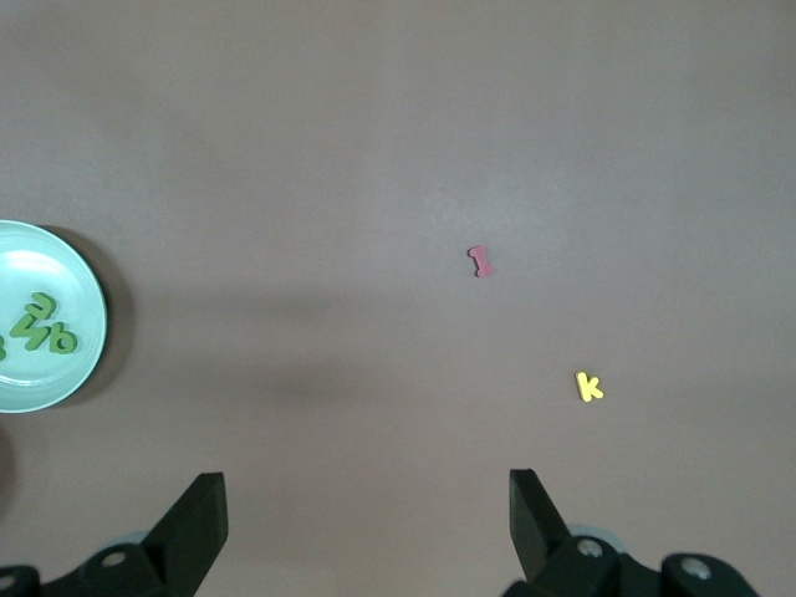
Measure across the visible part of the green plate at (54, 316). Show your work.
Physical span ≈ 18.3 cm
Edges: (53, 235), (53, 403)
Apparent span = 403 − 235 = 168 px
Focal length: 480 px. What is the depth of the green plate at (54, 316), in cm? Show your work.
Depth = focal length × physical span ÷ apparent span = 480 × 18.3 ÷ 168 = 52.3 cm
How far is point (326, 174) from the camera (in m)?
0.52
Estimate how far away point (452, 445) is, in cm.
55.7
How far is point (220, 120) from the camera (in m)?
0.52
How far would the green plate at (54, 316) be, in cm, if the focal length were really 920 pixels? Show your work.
Depth = focal length × physical span ÷ apparent span = 920 × 18.3 ÷ 168 = 100.2 cm
